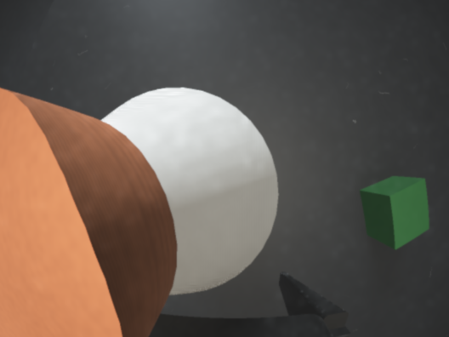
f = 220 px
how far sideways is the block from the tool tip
right 5.9 in
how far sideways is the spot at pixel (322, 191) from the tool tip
right 3.9 in
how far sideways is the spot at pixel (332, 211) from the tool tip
right 4.4 in
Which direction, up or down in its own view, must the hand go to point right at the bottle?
up
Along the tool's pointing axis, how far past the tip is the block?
0.4 in
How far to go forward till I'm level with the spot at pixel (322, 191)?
2.5 in
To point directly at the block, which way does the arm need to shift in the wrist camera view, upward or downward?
up
